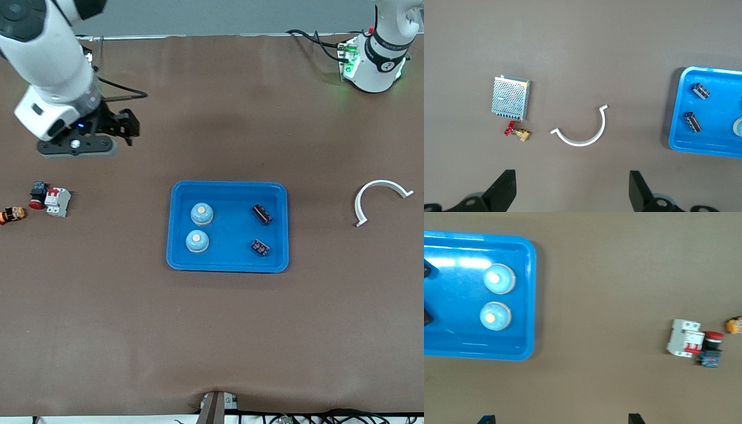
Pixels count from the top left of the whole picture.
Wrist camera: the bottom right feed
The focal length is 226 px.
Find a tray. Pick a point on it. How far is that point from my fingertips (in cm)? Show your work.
Where the fingertips would meet: at (562, 418), depth ≈ 16.4 cm
Tray: at (460, 342), depth ≈ 52.2 cm
Ahead = object depth - fingertip depth = 52.2 - 16.4 = 35.8 cm
Right of the fingertips ≈ -26.2 cm
Down from the fingertips ≈ -4.6 cm
Distance = sqrt(ahead^2 + right^2 + down^2) = sqrt(35.8^2 + (-26.2)^2 + (-4.6)^2) = 44.6 cm
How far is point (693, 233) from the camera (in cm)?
46.8
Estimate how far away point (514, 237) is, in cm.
44.5
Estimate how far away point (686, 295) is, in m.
0.497
